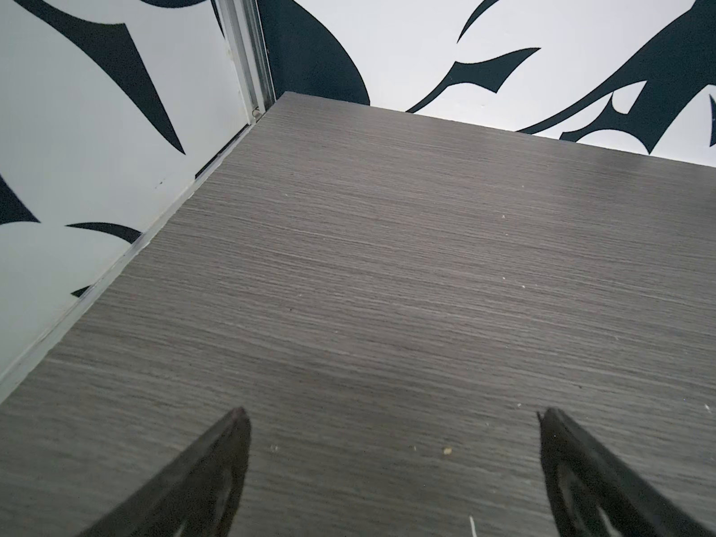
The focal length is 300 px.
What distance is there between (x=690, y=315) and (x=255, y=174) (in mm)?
385

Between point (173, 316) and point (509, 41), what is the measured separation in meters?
0.43

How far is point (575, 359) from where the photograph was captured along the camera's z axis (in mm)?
184

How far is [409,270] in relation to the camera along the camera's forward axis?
23.2cm

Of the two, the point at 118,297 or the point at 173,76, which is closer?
the point at 118,297

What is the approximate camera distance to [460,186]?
0.30 meters

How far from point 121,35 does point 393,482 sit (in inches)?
14.76

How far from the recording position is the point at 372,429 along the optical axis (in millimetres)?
166

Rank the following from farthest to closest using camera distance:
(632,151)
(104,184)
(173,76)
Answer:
(632,151) → (173,76) → (104,184)

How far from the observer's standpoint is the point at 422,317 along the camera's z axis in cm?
20.6

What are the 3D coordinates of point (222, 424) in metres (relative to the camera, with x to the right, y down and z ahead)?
(-0.036, 0.040, 0.090)

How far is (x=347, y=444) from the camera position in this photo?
0.533ft

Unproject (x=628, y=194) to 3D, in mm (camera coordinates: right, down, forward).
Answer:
(289, -73, 285)

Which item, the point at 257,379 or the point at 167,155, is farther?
the point at 167,155

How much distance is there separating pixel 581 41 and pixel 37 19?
1.583ft

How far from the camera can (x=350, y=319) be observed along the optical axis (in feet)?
0.68

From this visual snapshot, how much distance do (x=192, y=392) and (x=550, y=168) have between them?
1.237 feet

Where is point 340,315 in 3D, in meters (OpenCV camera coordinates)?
(-0.010, 0.029, 0.210)

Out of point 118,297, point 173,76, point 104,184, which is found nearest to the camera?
point 118,297

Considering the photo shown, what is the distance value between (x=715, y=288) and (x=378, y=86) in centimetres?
41.0

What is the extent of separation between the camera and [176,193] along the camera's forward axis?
1.182 feet

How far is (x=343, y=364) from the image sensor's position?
189 millimetres

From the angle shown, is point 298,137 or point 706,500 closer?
point 706,500
